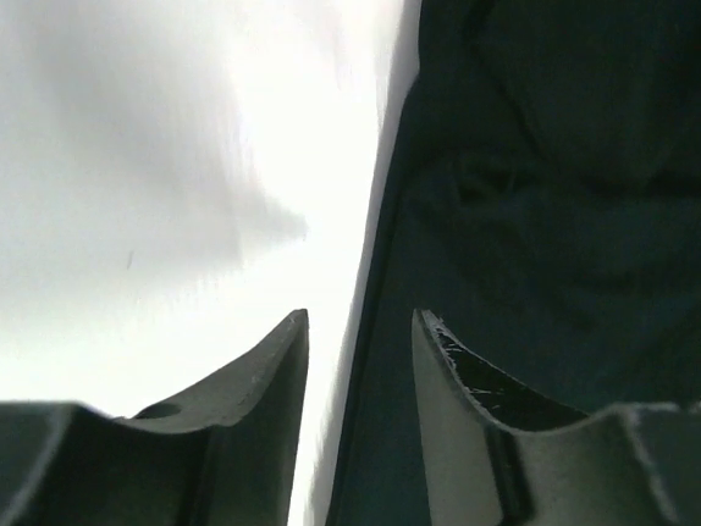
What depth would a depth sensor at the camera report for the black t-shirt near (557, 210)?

21.1cm.

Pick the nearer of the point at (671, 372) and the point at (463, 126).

The point at (463, 126).

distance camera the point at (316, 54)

15.2cm.

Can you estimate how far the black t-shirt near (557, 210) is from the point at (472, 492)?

17.2cm.

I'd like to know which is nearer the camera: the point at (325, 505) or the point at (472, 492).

The point at (472, 492).

